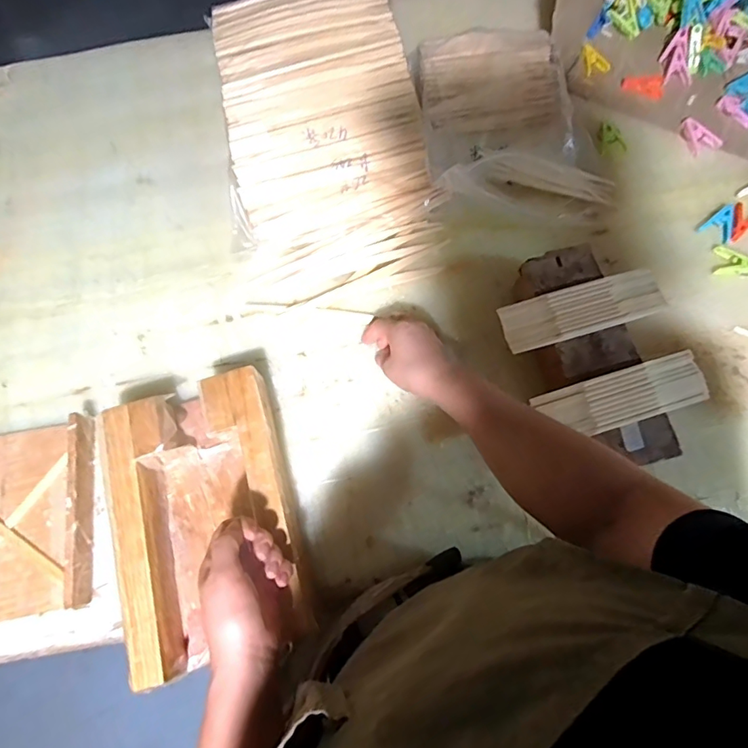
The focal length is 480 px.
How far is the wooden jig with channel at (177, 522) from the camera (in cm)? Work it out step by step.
Edges: (152, 396), (193, 671)
Real span ≈ 28.7 cm
Span in pixels = √((193 − 152)² + (671 − 396)²) = 278 px
Distance from the camera = focal length × real span / span in pixels = 480 × 28.7 / 278 = 49.6 cm
